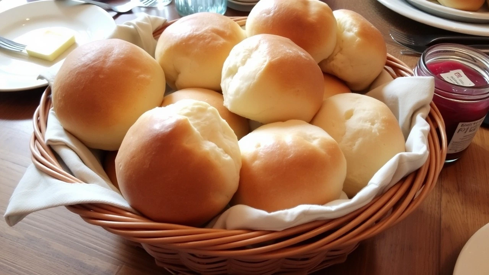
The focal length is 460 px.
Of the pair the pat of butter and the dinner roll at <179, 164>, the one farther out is the pat of butter.
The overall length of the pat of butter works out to 5.3 cm.
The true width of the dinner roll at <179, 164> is 7.4 cm.
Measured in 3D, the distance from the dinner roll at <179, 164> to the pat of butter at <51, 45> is 29.8 cm.
